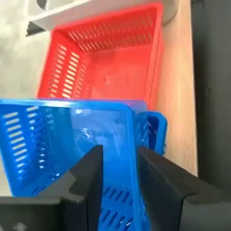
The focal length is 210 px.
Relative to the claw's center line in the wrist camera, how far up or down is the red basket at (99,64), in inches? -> 0.9 up
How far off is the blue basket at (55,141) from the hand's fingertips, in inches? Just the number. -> 5.9
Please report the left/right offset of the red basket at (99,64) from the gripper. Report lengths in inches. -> 0.5 left
